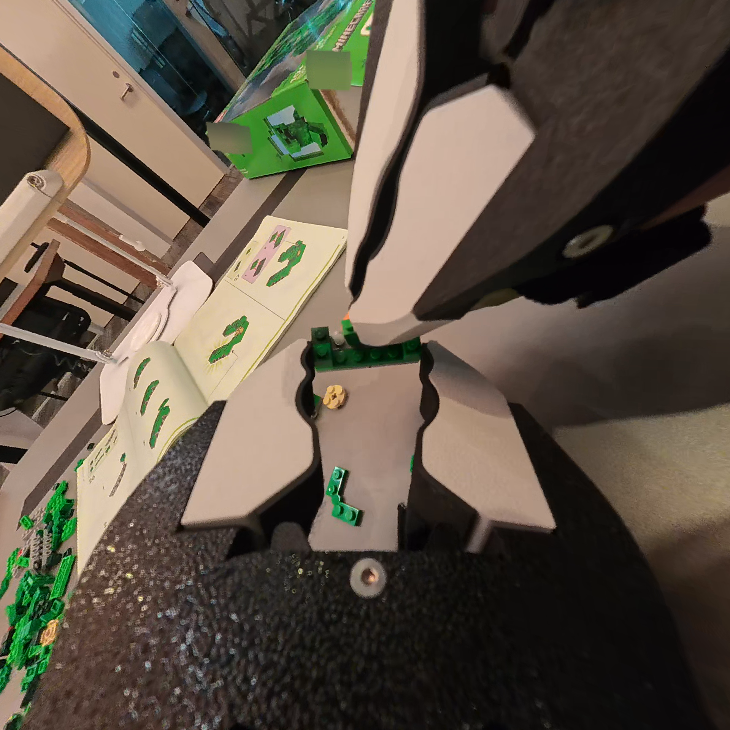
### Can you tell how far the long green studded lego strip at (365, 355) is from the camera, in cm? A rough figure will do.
14 centimeters

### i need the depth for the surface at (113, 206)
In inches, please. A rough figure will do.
111 inches

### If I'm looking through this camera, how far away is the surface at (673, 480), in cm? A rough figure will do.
10 centimeters

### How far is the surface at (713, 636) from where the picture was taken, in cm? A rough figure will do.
9 centimeters

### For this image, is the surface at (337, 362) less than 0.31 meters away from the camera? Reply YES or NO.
YES

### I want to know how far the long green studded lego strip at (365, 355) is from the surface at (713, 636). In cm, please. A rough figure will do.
14 centimeters

